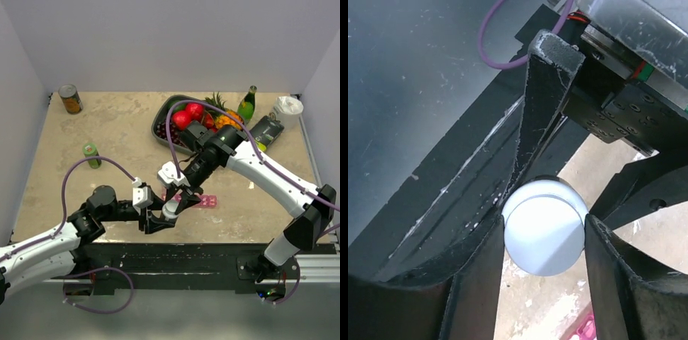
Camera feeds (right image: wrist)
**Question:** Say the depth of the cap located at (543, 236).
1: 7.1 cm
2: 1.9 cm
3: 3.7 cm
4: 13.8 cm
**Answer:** 4

